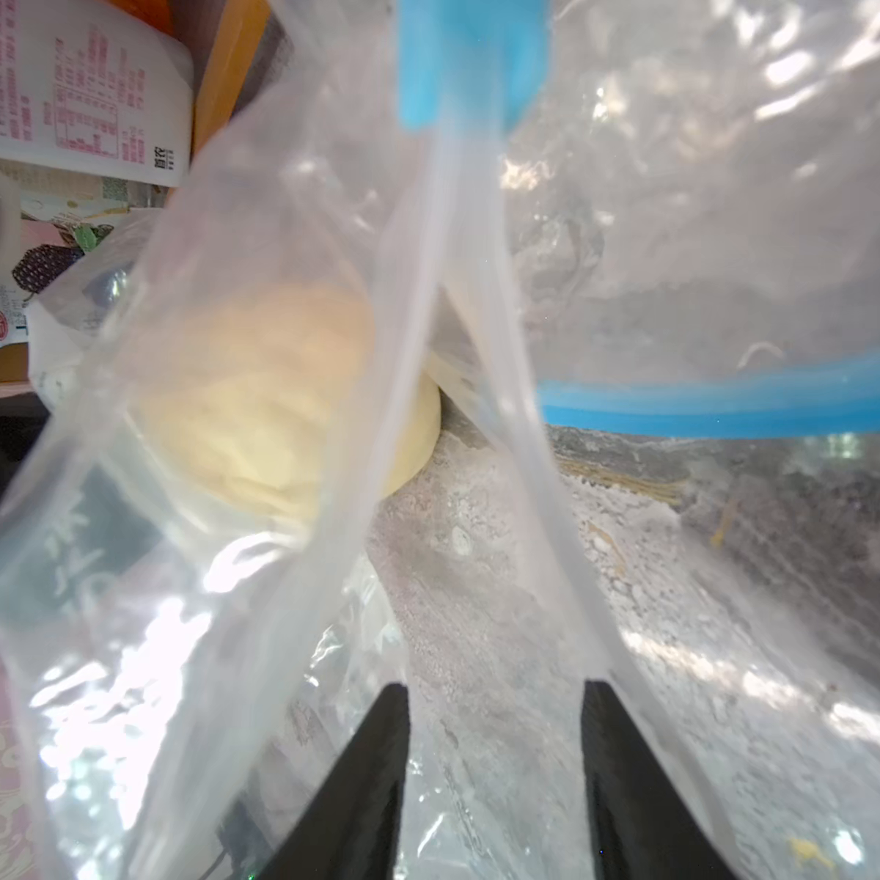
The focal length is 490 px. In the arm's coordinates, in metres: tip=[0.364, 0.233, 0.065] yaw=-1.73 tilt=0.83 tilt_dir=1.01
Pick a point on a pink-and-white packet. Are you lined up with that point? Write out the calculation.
Pink-and-white packet: at (39, 83)
Where the gripper would land if lowered straight down: (636, 610)
Gap right in the picture ≈ -0.236 m
Gap up in the picture ≈ 0.165 m
Picture right, in the arm's axes = (cos(yaw), sin(yaw)) = (cos(-1.73), sin(-1.73)) = (-0.159, -0.987)
Picture up, in the arm's axes = (-sin(yaw), cos(yaw)) = (0.987, -0.159)
Move = gap right × picture right + gap up × picture up = -0.236 × (-0.159, -0.987) + 0.165 × (0.987, -0.159) = (0.200, 0.207) m
Target = tip + move = (0.364, 0.233) + (0.200, 0.207) = (0.564, 0.440) m
Distance to move = √(0.200² + 0.207²) = 0.288 m
Lined up (within 0.02 m)? 0.288 ≥ 0.02, so no
